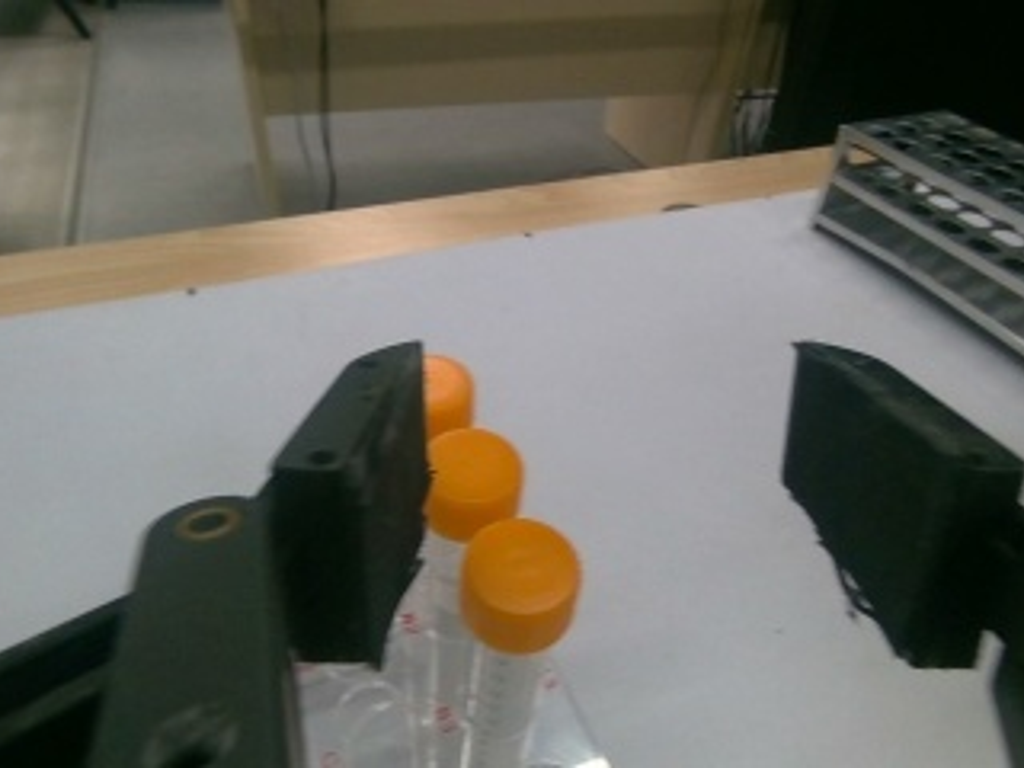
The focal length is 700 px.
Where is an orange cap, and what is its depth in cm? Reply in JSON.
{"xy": [520, 568], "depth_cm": 11.8}
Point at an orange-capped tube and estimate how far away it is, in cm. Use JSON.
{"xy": [449, 392], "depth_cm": 15.0}
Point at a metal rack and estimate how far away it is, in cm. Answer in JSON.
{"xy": [996, 260], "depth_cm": 38.3}
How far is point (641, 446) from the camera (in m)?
0.31
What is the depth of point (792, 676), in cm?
23.6
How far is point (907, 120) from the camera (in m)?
0.46
